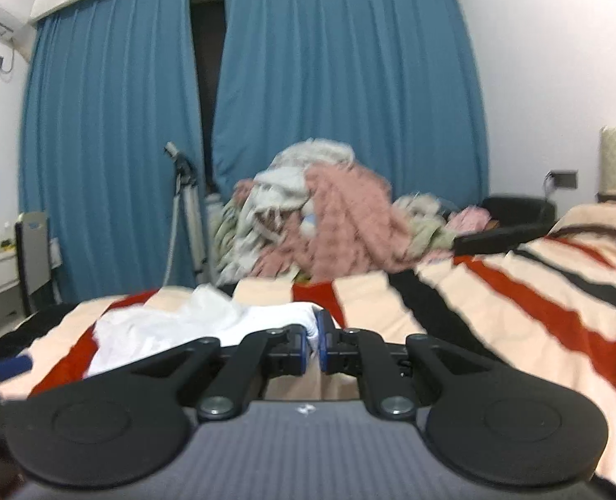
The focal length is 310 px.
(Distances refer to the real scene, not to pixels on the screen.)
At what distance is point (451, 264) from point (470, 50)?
1813 mm

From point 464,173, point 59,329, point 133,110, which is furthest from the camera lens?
point 464,173

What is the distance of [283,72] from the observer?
1.500 metres

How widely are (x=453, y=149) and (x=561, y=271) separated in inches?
54.54

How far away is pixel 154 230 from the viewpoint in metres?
1.551

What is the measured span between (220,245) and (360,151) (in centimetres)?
91.8

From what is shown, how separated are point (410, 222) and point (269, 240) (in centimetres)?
59.8

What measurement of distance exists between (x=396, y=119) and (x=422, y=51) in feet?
1.823

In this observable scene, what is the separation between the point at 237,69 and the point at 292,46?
1.118 feet

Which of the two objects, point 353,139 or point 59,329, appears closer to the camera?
point 59,329

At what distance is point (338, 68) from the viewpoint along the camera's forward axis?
1.535m

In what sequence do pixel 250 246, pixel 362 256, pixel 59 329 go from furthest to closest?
pixel 250 246 > pixel 362 256 > pixel 59 329

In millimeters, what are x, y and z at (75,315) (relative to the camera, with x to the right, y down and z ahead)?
(-512, 148, 526)

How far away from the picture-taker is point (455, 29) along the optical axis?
152.7 cm

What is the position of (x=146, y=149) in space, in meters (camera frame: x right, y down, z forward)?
(-0.897, -0.551, 1.472)

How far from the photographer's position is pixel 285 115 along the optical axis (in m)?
1.548

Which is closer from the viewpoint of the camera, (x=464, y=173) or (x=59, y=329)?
(x=59, y=329)

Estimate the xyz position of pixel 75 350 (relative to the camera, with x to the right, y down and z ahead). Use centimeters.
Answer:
(-39.9, 17.6, 39.5)

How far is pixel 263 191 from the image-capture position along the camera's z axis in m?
1.236

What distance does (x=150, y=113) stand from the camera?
143.6cm

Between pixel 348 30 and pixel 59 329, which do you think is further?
pixel 348 30

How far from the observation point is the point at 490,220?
1.527 meters

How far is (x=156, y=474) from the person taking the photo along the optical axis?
37 millimetres
